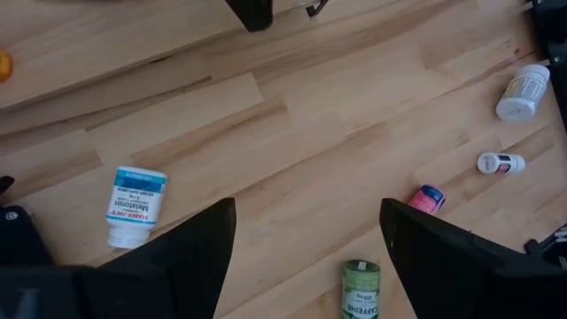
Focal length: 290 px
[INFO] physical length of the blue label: 3.3 in
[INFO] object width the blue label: 1.9 in
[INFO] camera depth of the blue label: 11.8 in
